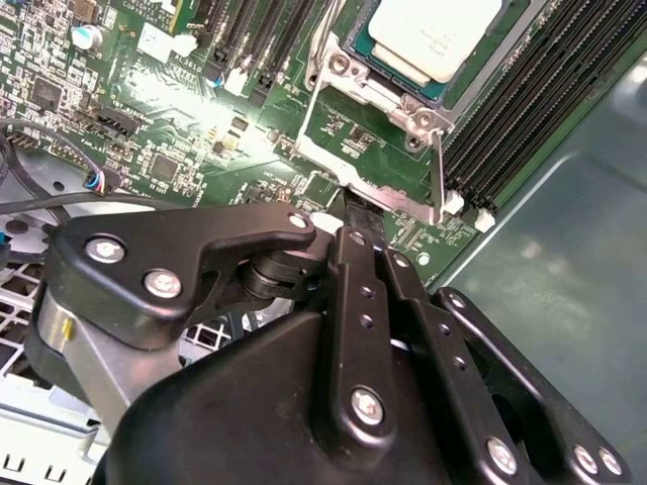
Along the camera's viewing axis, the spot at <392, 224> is 22 centimetres out.
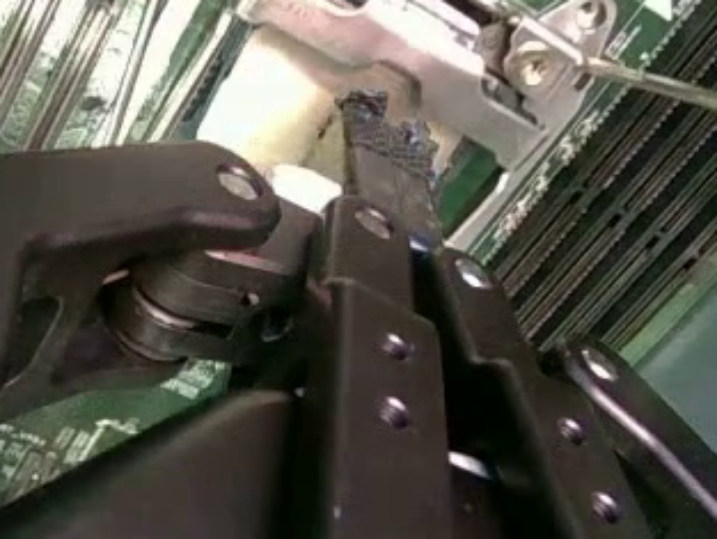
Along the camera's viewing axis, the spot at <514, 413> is 10 centimetres out.
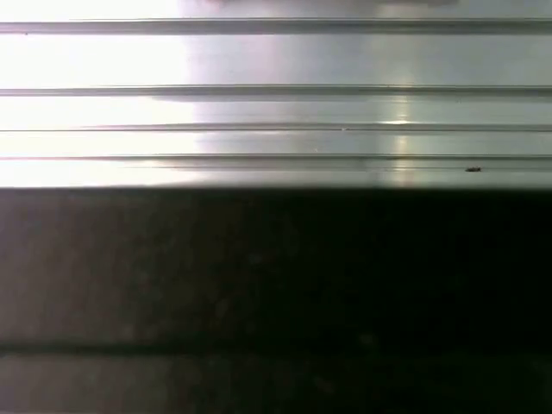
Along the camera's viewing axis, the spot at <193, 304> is 16 centimetres out.
